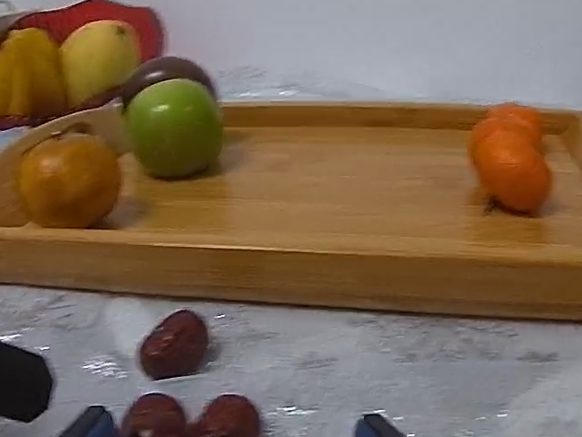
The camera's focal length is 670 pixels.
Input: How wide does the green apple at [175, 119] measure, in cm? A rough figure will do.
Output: 5
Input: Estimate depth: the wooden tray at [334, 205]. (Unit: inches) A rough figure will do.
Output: 13
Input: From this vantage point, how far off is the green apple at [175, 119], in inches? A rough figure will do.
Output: 15
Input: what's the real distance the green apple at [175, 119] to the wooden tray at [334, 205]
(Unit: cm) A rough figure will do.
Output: 11
